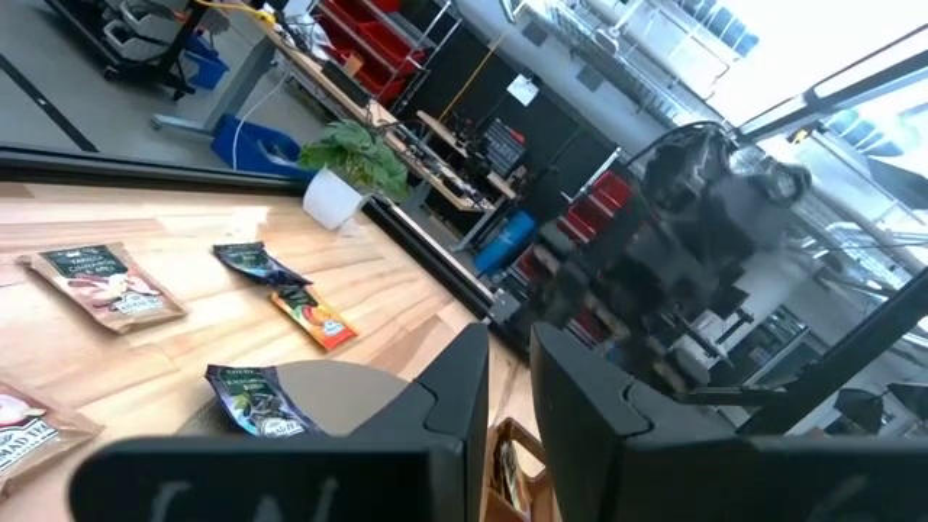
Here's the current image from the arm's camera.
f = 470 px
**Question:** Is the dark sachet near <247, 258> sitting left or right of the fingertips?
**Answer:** left

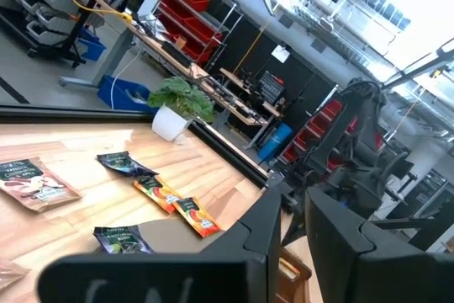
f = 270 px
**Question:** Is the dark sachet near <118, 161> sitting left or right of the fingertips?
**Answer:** left

